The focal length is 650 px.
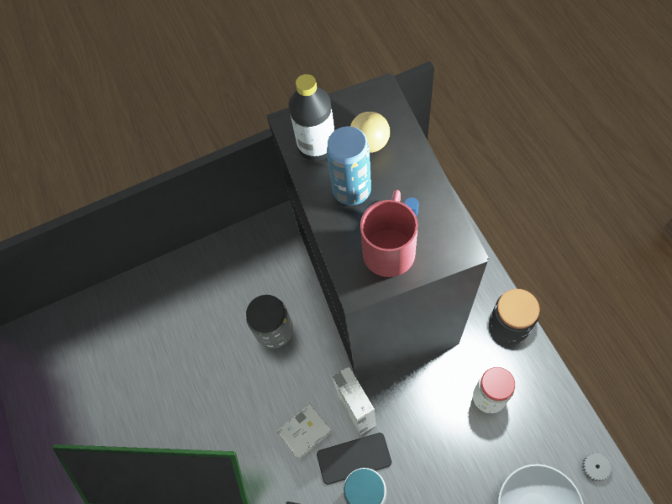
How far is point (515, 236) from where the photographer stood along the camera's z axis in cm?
252.7

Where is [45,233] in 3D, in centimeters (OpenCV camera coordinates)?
(-57.6, -3.8, 129.4)

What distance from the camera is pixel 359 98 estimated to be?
45.36 inches

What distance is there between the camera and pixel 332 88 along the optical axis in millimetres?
2889

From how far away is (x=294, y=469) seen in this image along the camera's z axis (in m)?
1.327

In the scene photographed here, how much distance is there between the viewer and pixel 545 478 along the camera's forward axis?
4.153 feet

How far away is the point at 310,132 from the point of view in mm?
1029

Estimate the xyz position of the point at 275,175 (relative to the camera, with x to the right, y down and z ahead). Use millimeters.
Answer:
(-136, -172, 1477)

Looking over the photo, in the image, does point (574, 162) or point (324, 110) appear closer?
point (324, 110)

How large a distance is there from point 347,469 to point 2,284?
0.818 meters

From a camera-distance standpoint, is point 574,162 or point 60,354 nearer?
point 60,354

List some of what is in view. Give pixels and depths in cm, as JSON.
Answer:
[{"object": "box", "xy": [304, 431], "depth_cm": 133.0}, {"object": "gear", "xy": [601, 465], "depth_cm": 127.1}, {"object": "bottle", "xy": [311, 118], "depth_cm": 99.9}, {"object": "mug", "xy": [389, 233], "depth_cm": 103.3}]

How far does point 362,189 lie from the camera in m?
1.023

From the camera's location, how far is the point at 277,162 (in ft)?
4.708

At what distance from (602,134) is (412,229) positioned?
202.1 centimetres

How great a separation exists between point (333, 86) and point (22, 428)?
6.491 ft

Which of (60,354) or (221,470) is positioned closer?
(221,470)

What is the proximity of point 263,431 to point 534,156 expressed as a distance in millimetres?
1795
